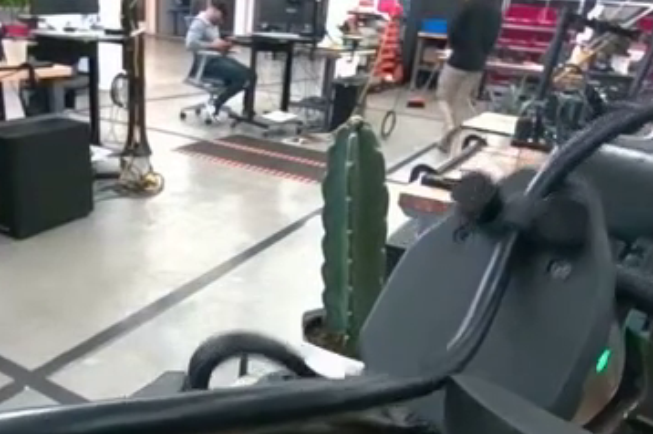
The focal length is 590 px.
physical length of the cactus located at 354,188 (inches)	9
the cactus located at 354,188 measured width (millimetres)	61
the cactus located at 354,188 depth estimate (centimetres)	58
